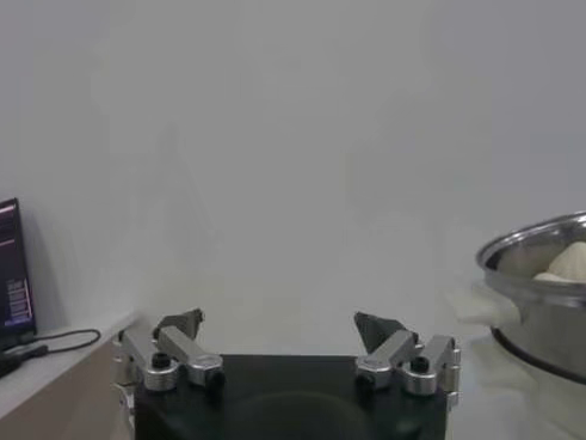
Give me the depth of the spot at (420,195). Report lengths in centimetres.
62.7
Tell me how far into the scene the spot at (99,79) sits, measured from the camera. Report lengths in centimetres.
65.9
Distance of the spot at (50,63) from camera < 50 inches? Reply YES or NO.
YES.
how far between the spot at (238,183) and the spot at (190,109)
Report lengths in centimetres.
14.9
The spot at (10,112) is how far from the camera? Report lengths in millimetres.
674
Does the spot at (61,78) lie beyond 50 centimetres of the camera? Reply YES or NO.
YES.
